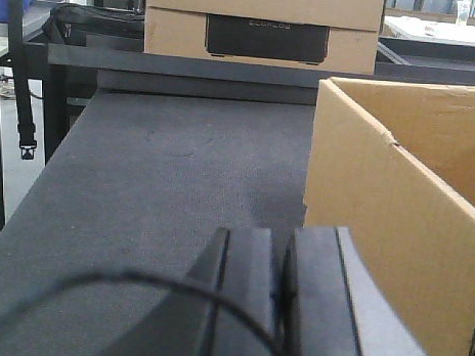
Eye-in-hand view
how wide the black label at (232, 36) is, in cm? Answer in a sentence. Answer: From the image, the width of the black label at (232, 36) is estimated at 8.1 centimetres.
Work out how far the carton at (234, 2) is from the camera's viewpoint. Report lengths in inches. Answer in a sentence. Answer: The depth of the carton at (234, 2) is 42.0 inches.
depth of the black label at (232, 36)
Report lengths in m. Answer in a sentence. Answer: The black label at (232, 36) is at a depth of 1.094 metres.
